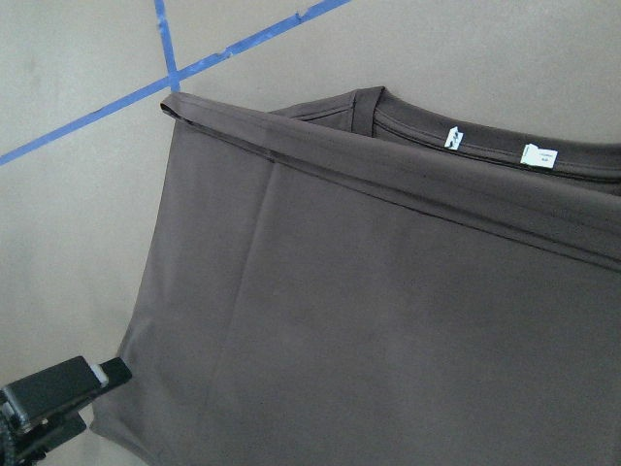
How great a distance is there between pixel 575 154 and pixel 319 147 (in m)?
0.171

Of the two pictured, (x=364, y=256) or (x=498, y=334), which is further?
(x=364, y=256)

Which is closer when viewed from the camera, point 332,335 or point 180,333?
point 332,335

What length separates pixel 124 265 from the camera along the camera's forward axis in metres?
0.410

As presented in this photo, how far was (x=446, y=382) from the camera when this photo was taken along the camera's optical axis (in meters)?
0.299

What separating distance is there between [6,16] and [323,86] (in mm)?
404

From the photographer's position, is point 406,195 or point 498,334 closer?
point 498,334

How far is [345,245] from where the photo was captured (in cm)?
33.2

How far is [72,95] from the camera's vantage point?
0.450 metres

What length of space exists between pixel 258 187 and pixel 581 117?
23.0cm

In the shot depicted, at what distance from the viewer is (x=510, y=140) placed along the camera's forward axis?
29.5 cm

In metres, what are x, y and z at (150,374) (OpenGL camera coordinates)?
(-0.139, -0.124, -0.388)

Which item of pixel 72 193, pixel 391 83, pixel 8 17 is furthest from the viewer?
pixel 8 17

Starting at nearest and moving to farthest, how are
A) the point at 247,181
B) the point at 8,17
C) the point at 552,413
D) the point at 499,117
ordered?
the point at 552,413
the point at 499,117
the point at 247,181
the point at 8,17

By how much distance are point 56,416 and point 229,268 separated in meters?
0.156

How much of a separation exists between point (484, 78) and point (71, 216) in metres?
0.389

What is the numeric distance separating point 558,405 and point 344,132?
229 mm

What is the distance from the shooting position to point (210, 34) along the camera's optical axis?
39.2 centimetres

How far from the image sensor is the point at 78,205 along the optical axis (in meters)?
0.438

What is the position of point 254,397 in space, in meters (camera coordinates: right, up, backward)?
(-0.045, -0.130, -0.351)

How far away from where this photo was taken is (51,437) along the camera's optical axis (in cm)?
31.2

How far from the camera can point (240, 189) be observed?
0.369 m

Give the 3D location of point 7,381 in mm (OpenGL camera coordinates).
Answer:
(-312, -153, -457)
